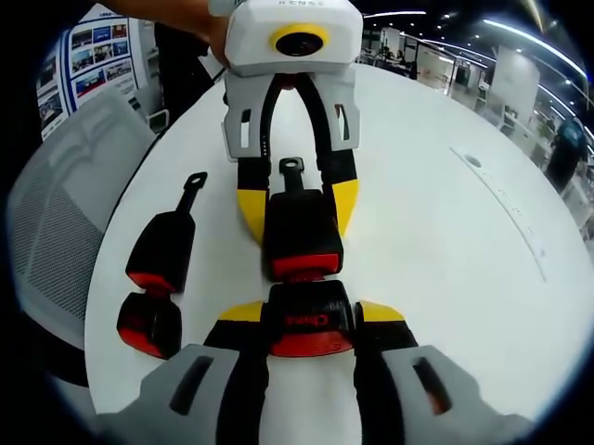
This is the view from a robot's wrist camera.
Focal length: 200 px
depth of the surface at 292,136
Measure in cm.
~28.3 cm
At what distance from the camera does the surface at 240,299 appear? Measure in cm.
~13.1 cm
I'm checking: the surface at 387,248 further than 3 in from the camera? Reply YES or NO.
YES
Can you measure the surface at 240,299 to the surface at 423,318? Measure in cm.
~13.8 cm
